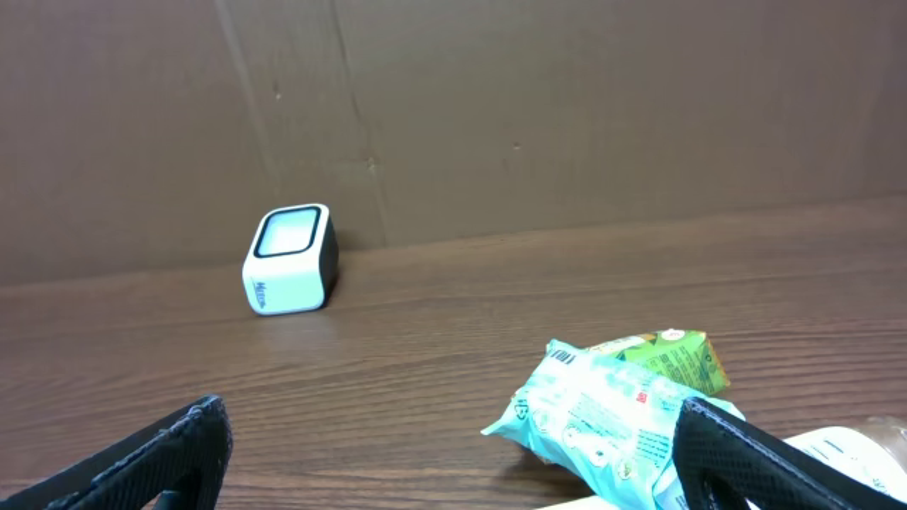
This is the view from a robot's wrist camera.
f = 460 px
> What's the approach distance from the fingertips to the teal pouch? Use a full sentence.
Only counting the approach direction, the teal pouch is forward of the fingertip plane by 4.9 inches.
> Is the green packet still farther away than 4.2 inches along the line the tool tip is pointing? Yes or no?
yes
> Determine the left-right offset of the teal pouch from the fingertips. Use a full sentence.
Lining my fingers up with the teal pouch takes a sideways move of 3.1 inches right.
